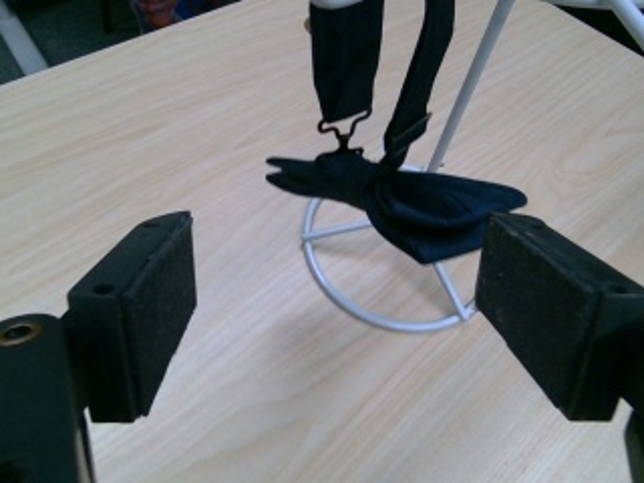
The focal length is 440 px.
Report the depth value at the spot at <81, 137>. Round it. Approximately 0.33 m.
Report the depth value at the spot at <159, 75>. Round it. Approximately 0.38 m.
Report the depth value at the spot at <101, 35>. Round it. Approximately 1.42 m.
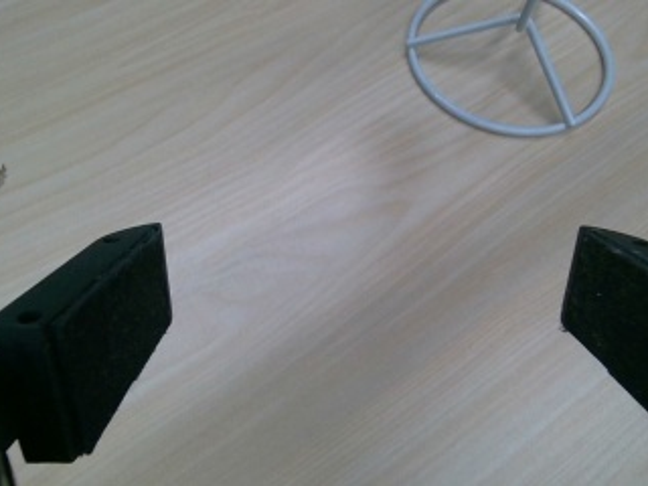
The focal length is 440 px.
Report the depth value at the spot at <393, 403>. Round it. Approximately 0.21 m.
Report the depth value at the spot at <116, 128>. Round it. Approximately 0.27 m.
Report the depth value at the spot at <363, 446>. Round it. Approximately 0.20 m.
